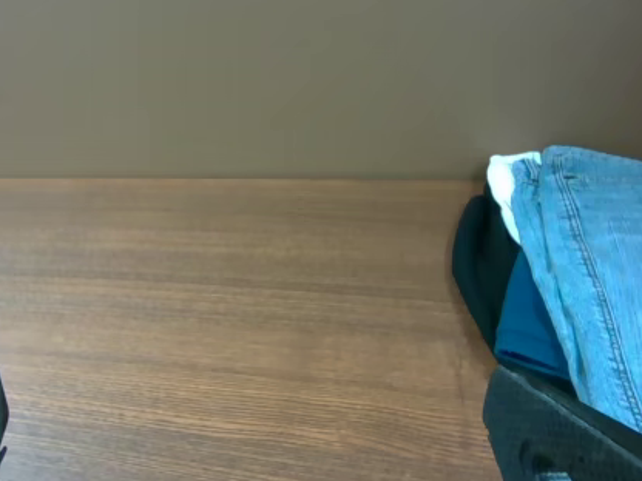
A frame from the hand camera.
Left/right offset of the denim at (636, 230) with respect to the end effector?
30.3 centimetres right.

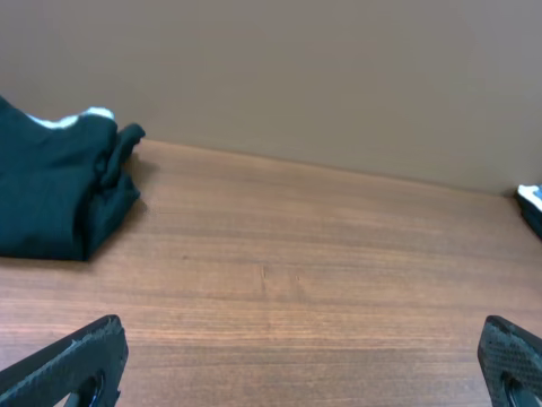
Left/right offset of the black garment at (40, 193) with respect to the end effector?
24.0 centimetres left.

